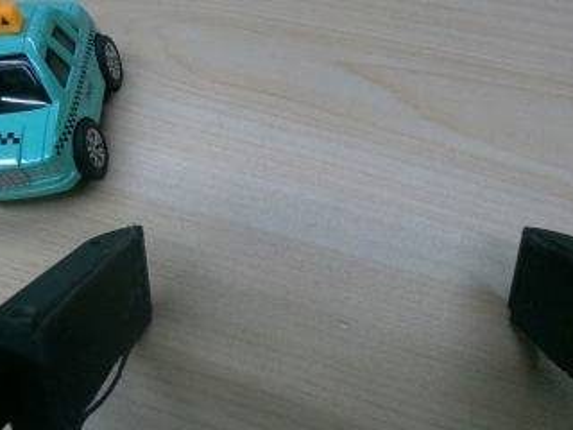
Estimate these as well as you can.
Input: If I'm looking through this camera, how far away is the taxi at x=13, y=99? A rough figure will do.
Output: About 100 millimetres.
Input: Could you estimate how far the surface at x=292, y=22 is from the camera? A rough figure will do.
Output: About 150 millimetres.
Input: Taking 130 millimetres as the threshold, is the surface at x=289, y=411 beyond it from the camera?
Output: No.
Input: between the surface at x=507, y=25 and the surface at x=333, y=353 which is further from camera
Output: The surface at x=507, y=25.
